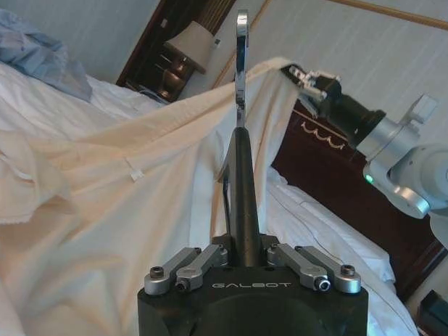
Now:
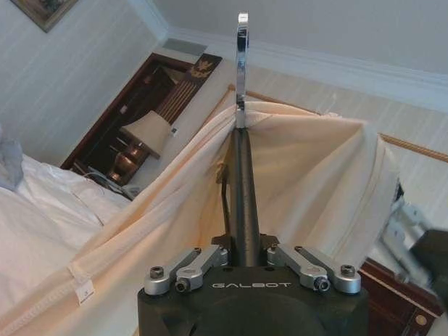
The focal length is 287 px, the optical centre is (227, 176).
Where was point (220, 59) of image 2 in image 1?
out of view
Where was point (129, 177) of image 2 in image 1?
[177, 93]
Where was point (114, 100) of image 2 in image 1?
[154, 13]
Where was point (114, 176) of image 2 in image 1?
[164, 93]
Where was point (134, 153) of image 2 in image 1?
[180, 69]
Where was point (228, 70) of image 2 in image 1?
out of view
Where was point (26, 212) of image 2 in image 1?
[103, 118]
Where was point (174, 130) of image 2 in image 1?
[217, 41]
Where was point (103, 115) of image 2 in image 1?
[145, 32]
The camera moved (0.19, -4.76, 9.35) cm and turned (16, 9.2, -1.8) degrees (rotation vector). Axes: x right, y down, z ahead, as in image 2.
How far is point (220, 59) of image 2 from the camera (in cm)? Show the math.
Match in image 1: out of view, so can't triangulate
Depth ≈ 302.3 cm
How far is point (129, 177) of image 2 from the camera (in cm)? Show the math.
Match in image 1: (177, 93)
Lens distortion: small
With the camera's turn undone = (177, 93) rotated by (-16, -9.2, 1.8) degrees = (132, 172)
Parallax in y = 172 − 177 = -5 px, too small to triangulate
Depth ≈ 268.3 cm
